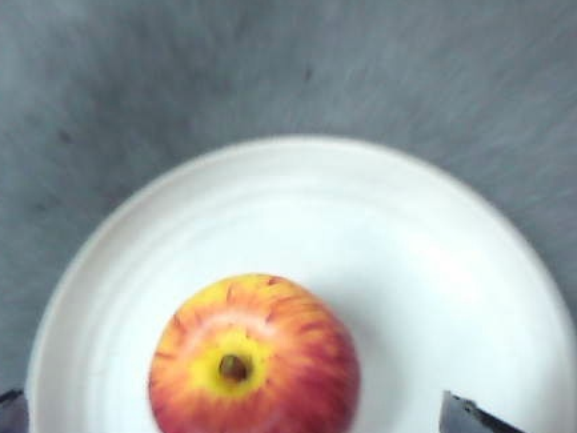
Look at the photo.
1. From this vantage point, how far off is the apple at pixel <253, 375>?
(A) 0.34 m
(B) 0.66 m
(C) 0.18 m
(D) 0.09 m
C
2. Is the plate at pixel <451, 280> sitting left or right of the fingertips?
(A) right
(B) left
A
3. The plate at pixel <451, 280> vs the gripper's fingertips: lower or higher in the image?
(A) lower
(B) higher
B
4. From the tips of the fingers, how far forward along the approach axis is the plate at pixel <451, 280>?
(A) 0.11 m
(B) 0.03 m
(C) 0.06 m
A
